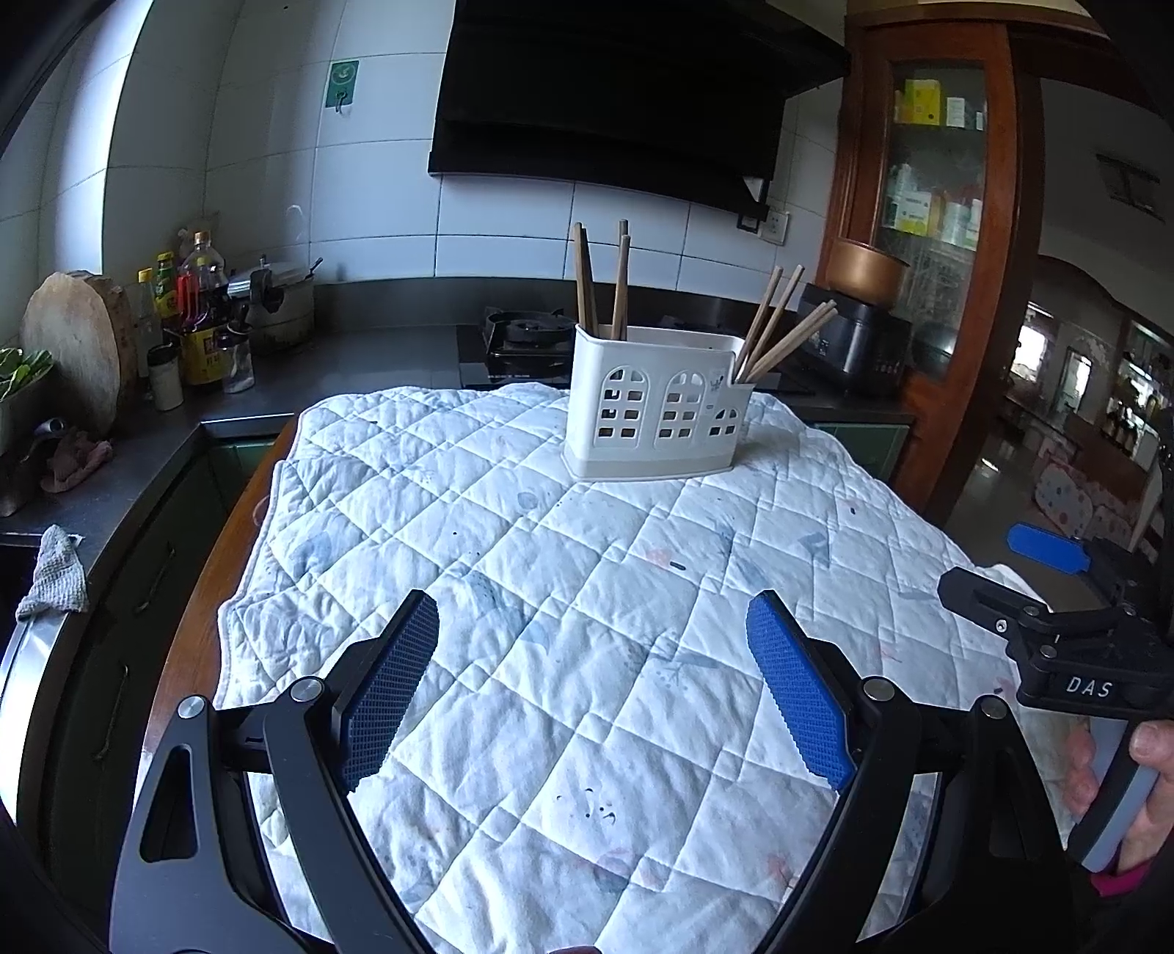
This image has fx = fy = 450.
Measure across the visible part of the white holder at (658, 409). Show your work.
Actual size ≈ 15.7 cm
Edges: (652, 478), (667, 329)
Size in pixels = sqrt((667 - 652)^2 + (478 - 329)^2) = 150 px
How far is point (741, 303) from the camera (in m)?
1.252
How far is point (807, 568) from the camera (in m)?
0.369
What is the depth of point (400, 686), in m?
0.084
